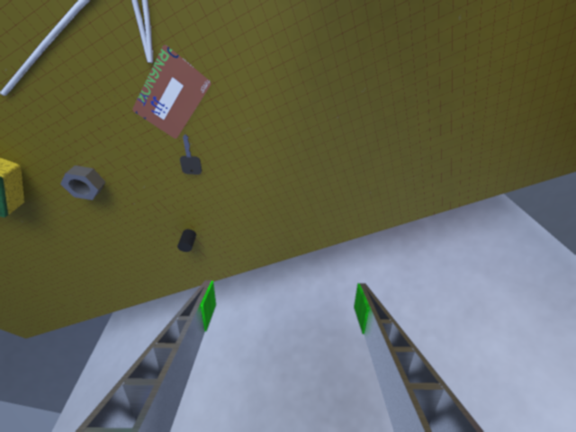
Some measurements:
I want to know the distance between the gripper fingertips and the key. In millimetres, please. 261 millimetres.
is the nut on the gripper's right side No.
How far in front of the end effector tip, along its axis, is the nut in millimetres? 225 millimetres.
